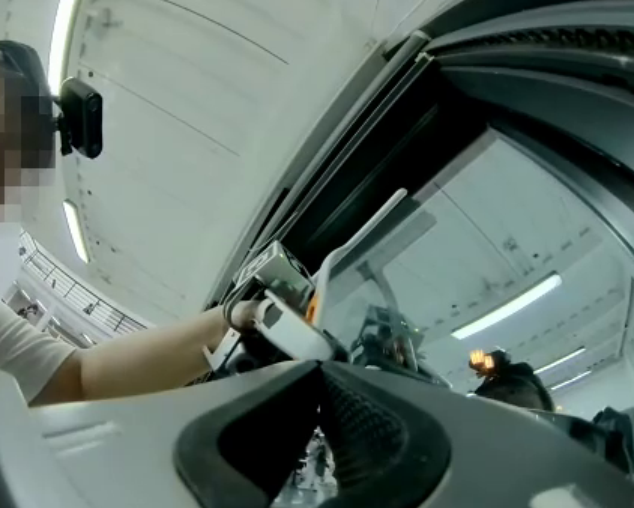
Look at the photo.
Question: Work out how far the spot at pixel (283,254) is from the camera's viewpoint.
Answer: 26.1 cm

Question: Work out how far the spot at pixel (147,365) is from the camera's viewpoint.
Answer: 21.9 cm

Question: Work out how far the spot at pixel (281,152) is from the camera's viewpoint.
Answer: 122.0 cm

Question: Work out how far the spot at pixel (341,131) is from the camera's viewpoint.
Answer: 39.4 cm

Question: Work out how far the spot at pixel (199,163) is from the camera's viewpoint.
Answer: 160.4 cm

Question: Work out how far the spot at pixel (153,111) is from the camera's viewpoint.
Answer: 134.0 cm

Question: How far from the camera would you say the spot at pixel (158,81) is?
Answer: 118.8 cm

